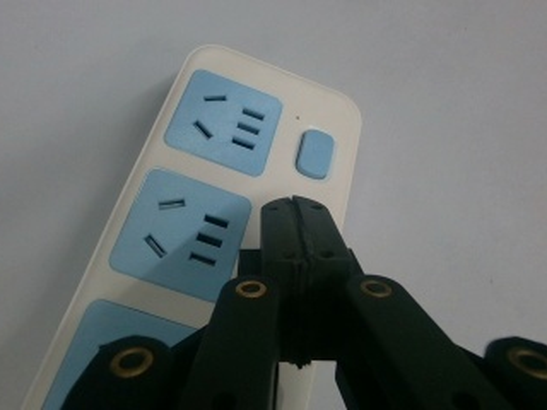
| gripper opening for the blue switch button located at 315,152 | 1.1 centimetres |
